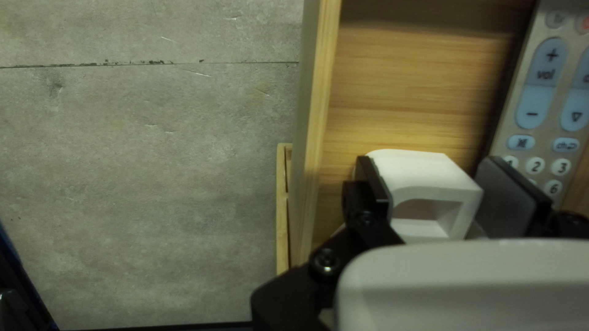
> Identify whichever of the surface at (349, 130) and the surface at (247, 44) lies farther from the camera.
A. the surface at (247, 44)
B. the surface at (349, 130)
A.
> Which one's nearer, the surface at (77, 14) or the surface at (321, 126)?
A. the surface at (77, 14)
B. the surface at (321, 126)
B.
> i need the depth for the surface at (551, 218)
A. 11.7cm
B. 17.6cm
A.
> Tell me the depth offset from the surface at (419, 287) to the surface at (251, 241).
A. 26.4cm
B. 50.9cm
A.
